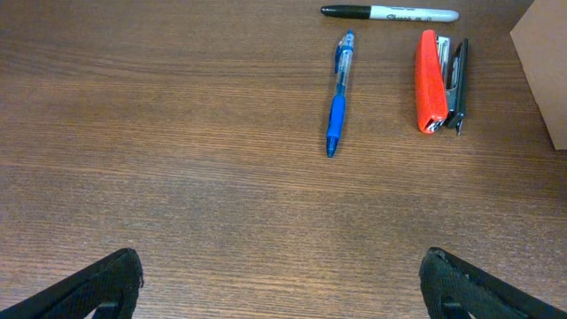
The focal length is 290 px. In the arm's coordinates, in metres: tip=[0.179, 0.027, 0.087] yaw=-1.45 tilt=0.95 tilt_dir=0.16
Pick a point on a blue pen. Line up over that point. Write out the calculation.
Blue pen: at (343, 54)
Going straight down, the gripper lands at: (291, 287)
Gap right in the image ≈ 0.050 m
Gap up in the image ≈ 0.198 m
Image right, in the arm's axes = (cos(yaw), sin(yaw)) = (cos(-1.45), sin(-1.45)) = (0.121, -0.993)
Image up, in the arm's axes = (-sin(yaw), cos(yaw)) = (0.993, 0.121)
Move = gap right * image right + gap up * image up = 0.050 * (0.121, -0.993) + 0.198 * (0.993, 0.121) = (0.203, -0.026) m
Target = tip + move = (0.179, 0.027) + (0.203, -0.026) = (0.382, 0.001) m
Distance to move = sqrt(0.203^2 + (-0.026)^2) = 0.205 m
Lined up already (within 0.02 m)? 0.205 >= 0.02, so no
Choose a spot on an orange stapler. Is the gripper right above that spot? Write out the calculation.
Orange stapler: at (439, 87)
Going straight down, the gripper lands at: (291, 287)
Gap right in the image ≈ 0.120 m
Gap up in the image ≈ 0.144 m
Image right, in the arm's axes = (cos(yaw), sin(yaw)) = (cos(-1.45), sin(-1.45)) = (0.121, -0.993)
Image up, in the arm's axes = (-sin(yaw), cos(yaw)) = (0.993, 0.121)
Move = gap right * image right + gap up * image up = 0.120 * (0.121, -0.993) + 0.144 * (0.993, 0.121) = (0.158, -0.102) m
Target = tip + move = (0.179, 0.027) + (0.158, -0.102) = (0.337, -0.075) m
Distance to move = sqrt(0.158^2 + (-0.102)^2) = 0.188 m
Lined up (within 0.02 m)? 0.188 >= 0.02, so no
